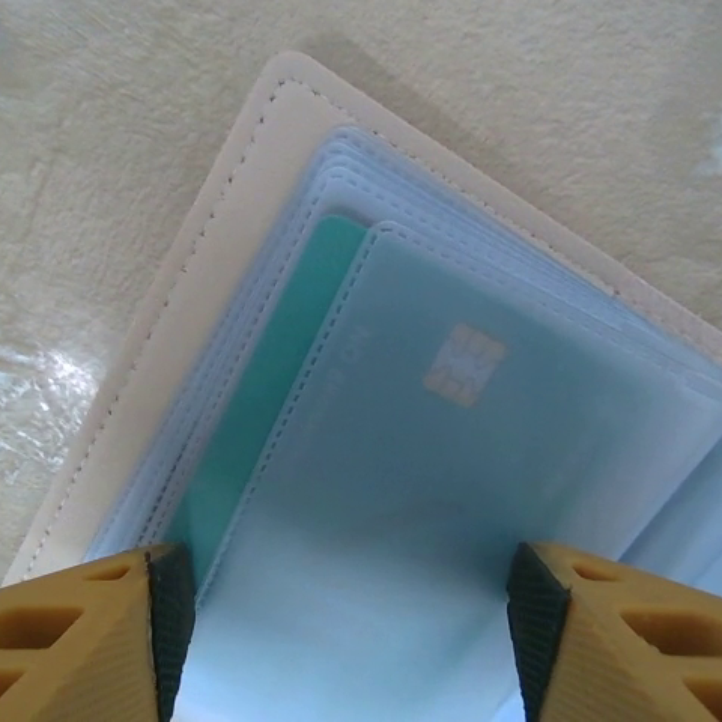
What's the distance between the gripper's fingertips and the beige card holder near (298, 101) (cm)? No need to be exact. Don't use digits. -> Seven centimetres
